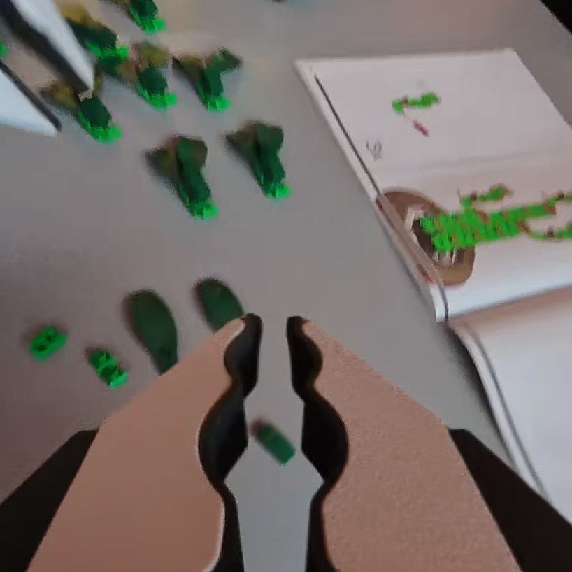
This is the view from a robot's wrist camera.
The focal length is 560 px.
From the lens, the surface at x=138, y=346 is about 10 in away.
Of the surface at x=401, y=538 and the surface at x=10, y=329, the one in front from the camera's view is the surface at x=401, y=538.
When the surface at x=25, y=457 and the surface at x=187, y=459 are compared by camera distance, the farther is the surface at x=25, y=457.
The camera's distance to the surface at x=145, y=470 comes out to 3 in.
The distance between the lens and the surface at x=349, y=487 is 3 in.
